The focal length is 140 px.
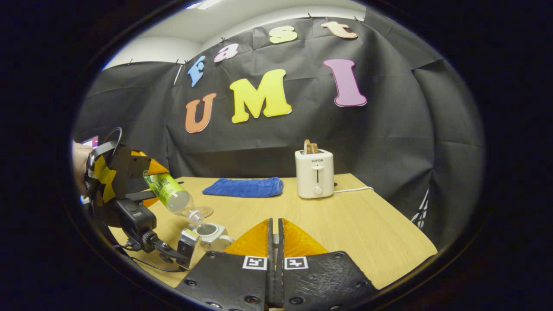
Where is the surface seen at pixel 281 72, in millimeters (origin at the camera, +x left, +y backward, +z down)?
(-13, -623, -549)

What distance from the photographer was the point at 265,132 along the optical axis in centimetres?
69.7

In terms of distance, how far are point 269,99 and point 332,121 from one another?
13.74 inches

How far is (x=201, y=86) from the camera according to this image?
83.5 cm

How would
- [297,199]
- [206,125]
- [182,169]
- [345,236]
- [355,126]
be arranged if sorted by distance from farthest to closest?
1. [182,169]
2. [206,125]
3. [355,126]
4. [297,199]
5. [345,236]

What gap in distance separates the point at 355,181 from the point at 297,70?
0.696m

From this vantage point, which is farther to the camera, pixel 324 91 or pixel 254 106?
pixel 254 106

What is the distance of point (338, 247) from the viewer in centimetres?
18.7

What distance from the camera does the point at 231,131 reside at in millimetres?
759

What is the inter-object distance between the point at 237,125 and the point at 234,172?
319mm

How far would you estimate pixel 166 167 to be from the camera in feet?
3.130

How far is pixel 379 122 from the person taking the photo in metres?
0.484

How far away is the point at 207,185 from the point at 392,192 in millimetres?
974

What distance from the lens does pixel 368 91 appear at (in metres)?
0.459

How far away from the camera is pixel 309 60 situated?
555 millimetres

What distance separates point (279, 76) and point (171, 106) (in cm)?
108.6

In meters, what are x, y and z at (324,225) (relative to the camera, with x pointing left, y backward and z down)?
(-0.107, -0.276, 0.176)

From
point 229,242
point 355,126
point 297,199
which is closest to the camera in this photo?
point 229,242

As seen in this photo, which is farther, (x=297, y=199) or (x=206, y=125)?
(x=206, y=125)

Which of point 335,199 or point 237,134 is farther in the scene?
point 237,134

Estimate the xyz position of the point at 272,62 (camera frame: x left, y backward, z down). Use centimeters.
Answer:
(3.8, -63.6, -66.1)

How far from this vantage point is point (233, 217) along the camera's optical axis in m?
0.348

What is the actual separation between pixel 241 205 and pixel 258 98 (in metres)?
0.615
